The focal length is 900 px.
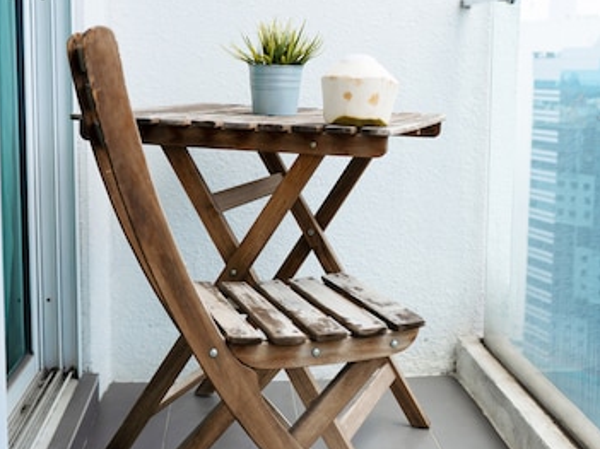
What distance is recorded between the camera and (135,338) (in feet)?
9.53

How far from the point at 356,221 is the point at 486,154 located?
0.49 m

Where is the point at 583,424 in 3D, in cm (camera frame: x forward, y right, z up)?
(211, 67, -48)

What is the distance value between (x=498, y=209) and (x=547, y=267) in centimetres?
47

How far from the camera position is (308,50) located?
2.07m

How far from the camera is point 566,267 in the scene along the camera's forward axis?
223cm

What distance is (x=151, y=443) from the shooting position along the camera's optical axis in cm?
246

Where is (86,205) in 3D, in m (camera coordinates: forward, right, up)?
(2.58, -0.60, 0.05)

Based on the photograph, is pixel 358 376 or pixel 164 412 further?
pixel 164 412

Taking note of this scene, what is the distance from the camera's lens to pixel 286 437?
1.66 metres

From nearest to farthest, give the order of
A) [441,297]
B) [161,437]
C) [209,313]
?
[209,313]
[161,437]
[441,297]

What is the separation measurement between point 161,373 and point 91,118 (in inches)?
35.9

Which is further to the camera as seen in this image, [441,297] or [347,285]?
[441,297]

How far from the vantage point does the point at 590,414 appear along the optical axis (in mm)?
2079

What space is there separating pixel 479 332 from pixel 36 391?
56.5 inches

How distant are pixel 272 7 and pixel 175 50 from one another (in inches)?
12.9

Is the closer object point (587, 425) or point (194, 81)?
point (587, 425)

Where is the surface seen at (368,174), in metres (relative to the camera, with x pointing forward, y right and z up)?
(2.91, 0.22, 0.16)

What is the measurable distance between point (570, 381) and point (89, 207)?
4.65 ft

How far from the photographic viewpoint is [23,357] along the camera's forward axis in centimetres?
231

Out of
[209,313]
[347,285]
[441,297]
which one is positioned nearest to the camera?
[209,313]

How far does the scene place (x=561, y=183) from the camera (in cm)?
224

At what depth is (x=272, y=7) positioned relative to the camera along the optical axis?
110 inches
